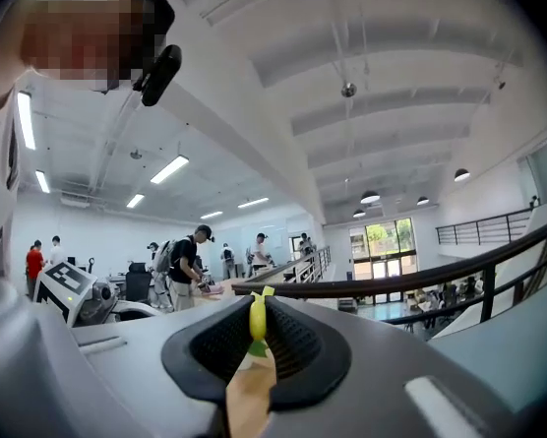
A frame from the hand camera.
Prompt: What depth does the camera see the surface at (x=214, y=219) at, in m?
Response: 6.643 m

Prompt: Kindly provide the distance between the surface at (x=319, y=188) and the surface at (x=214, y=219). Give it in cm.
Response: 473.2 cm

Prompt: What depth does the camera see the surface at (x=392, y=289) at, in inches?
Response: 22.8 in

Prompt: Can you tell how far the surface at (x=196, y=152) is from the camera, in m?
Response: 3.064 m

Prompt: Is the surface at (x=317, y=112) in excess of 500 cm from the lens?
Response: no

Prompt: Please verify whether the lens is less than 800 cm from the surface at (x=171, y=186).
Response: yes

